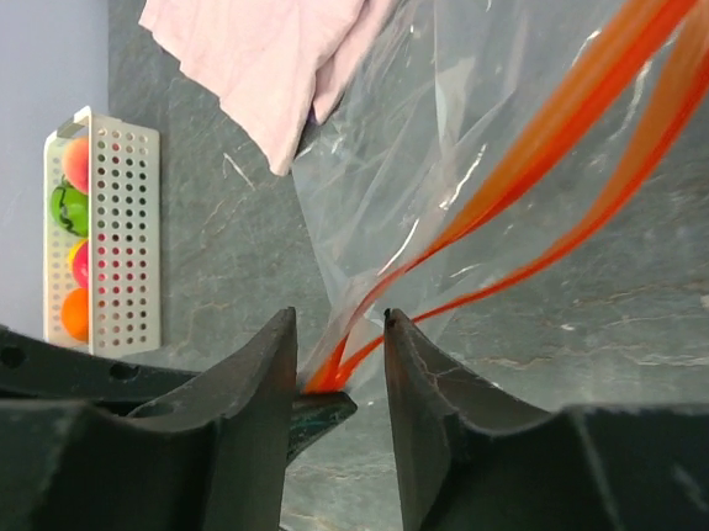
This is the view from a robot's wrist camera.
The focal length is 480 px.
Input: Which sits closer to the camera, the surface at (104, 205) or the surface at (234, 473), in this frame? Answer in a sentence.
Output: Checking the surface at (104, 205) against the surface at (234, 473), the one with less depth is the surface at (234, 473).
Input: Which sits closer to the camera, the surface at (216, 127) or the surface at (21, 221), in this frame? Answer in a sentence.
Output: Checking the surface at (216, 127) against the surface at (21, 221), the one with less depth is the surface at (216, 127).
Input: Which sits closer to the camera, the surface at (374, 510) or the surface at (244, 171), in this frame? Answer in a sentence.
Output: Checking the surface at (374, 510) against the surface at (244, 171), the one with less depth is the surface at (374, 510).
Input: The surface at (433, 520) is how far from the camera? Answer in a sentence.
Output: The photo places the surface at (433, 520) at a depth of 3.1 inches.
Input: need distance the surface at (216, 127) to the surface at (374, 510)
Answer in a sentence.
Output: The surface at (216, 127) and the surface at (374, 510) sit about 14.8 inches from each other.
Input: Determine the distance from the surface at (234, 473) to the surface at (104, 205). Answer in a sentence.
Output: Going straight from the surface at (234, 473) to the surface at (104, 205) covers 20.8 inches.
